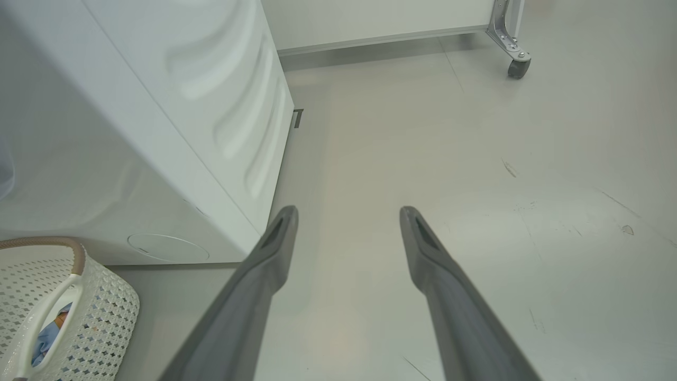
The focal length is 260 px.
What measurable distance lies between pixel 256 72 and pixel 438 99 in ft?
1.546

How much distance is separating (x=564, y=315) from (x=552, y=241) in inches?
4.68

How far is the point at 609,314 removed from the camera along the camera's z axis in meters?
0.325

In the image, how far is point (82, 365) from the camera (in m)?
0.322

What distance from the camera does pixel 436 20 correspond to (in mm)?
755

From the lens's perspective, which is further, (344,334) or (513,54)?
(513,54)

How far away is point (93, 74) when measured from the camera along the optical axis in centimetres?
18.6

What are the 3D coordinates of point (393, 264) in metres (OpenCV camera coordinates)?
(0.095, 0.085, 0.431)

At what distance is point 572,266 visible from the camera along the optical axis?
37.1 centimetres

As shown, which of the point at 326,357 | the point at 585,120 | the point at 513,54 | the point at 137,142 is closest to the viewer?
the point at 137,142

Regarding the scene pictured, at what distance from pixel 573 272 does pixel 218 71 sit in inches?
22.76

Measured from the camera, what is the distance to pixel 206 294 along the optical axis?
0.444m

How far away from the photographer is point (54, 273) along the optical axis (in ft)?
1.350

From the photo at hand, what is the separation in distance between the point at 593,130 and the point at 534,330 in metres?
0.472

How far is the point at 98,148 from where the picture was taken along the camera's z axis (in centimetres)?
23.0

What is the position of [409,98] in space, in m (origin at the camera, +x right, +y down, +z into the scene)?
(0.204, -0.315, 0.714)

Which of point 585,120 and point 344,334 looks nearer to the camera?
point 344,334

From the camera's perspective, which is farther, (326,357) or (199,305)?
(199,305)

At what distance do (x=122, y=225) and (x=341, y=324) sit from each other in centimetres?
32.5

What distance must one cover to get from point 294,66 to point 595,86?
92.3 cm

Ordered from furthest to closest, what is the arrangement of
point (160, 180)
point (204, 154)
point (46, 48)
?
point (204, 154), point (160, 180), point (46, 48)

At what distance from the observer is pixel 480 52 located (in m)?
0.816

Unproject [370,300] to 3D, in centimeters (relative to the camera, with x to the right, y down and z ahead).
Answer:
(5.4, 13.7, 40.7)
